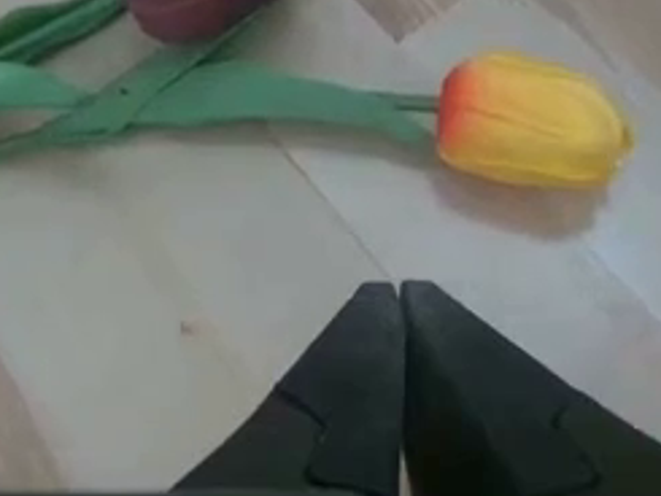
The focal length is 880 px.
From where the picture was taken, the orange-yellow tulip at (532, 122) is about 20.2 cm away.
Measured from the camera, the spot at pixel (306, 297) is 22.8 cm away.
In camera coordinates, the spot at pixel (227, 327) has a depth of 22.9 cm.
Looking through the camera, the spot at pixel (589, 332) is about 21.6 cm away.
